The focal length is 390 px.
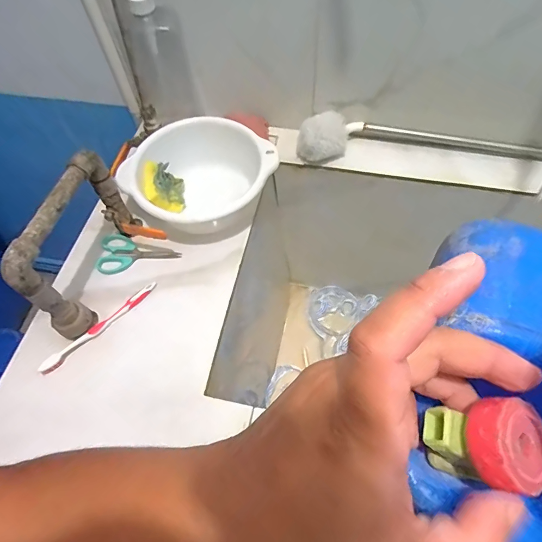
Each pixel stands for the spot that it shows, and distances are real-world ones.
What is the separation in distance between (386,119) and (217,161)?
294 millimetres

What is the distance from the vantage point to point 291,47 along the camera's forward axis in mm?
620

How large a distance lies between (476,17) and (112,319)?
639mm

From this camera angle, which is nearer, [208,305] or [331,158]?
[208,305]

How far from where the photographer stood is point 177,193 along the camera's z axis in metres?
0.643

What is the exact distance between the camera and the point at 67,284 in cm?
58.4

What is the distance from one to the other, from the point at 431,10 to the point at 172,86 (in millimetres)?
396

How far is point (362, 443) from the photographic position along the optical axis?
14.0cm

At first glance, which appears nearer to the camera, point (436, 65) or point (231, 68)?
point (436, 65)

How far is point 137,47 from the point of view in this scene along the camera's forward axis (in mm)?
551

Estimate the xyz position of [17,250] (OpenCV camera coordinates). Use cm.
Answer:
(-26.1, -2.2, 40.2)

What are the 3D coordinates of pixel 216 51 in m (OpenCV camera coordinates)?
(-0.087, -0.352, 0.628)

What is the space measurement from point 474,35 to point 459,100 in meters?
0.092

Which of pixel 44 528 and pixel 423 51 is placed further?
pixel 423 51

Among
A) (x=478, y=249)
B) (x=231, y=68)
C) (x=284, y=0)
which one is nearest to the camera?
(x=478, y=249)

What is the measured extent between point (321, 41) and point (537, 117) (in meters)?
0.341

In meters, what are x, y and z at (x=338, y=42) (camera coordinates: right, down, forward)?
(0.098, -0.332, 0.567)

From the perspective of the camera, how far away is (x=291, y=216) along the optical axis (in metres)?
0.792

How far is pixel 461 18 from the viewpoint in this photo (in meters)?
0.523

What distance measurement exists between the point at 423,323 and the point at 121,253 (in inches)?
21.39

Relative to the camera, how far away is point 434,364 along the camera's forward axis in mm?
165

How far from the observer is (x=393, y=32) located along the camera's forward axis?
545 millimetres

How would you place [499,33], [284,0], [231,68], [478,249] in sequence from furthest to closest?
[231,68]
[284,0]
[499,33]
[478,249]
